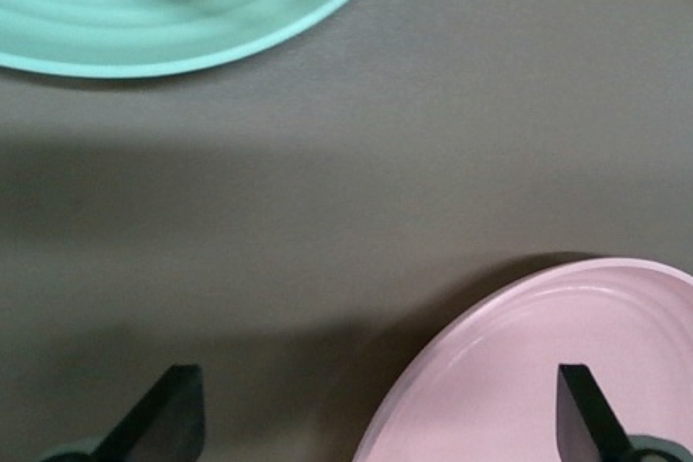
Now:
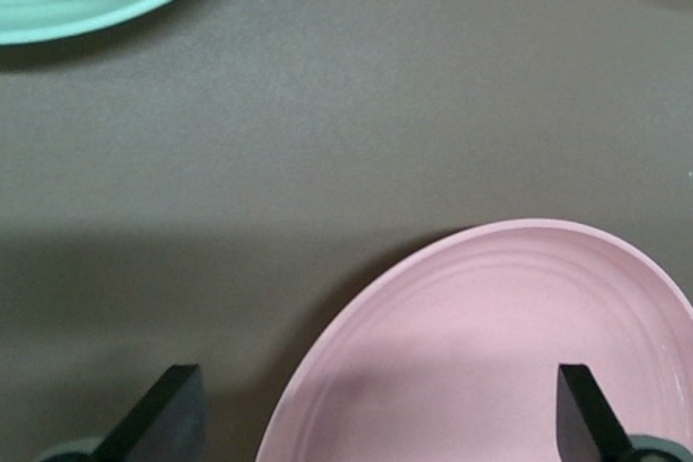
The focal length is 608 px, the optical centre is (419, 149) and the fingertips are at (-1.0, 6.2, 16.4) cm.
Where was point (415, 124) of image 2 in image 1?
[505, 153]
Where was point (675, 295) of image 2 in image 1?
out of view
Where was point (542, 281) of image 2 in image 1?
[609, 309]
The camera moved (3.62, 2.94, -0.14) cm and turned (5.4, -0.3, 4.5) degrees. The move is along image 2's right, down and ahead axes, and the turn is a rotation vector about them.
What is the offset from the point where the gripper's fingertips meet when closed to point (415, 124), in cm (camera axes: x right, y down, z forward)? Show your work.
In image 1: (505, 153)
Lens distortion: small
With the camera's turn undone = (505, 153) rotated by (-5.4, 0.3, -4.5) degrees = (511, 204)
Disparity in x = 511 - 415 = 96 px
Pixels from centre = 511 - 419 = 92 px
Depth = (focal length · move right - pixels from centre · move ahead) / disparity = (608 · 3.62 - 92 · (-0.14)) / 96 = (2200.96 - (-12.88)) / 96 = 2213.84 / 96 = 23.1 cm
Right of the camera = (x - centre x) · depth / focal length = (415 - 419) · 23.1 / 608 = -0.2 cm
Down from the camera = (y - centre y) · depth / focal length = (124 - 149) · 23.1 / 608 = -0.9 cm
Offset = (right, down, depth) - fingertips = (-0.2, -0.9, 23.1) - (-1.0, 6.2, 16.4) = (0.8, -7.1, 6.7) cm
Is that point where the fingertips would close? no
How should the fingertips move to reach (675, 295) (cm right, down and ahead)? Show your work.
In image 1: out of view, so can't triangulate
Depth by eye ≈ 24.1 cm
Right of the camera = (x - centre x) · depth / focal length = (675 - 419) · 24.1 / 608 = 10.1 cm
Down from the camera = (y - centre y) · depth / focal length = (295 - 149) · 24.1 / 608 = 5.8 cm
Offset = (right, down, depth) - fingertips = (10.1, 5.8, 24.1) - (-1.0, 6.2, 16.4) = (11.1, -0.4, 7.7) cm
Is that point where the fingertips would close? no
